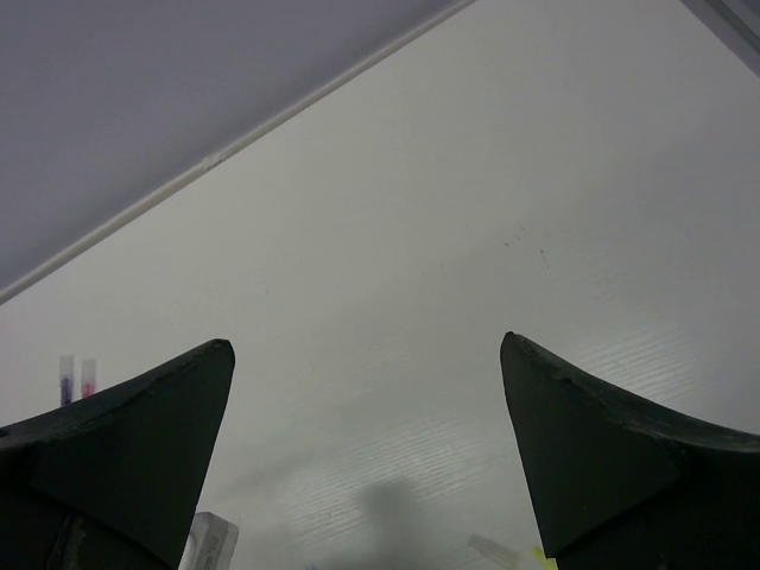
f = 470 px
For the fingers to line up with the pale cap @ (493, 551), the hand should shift 83 mm to the right.
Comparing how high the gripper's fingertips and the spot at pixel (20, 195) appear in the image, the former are lower.
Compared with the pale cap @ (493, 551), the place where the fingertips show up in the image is higher.
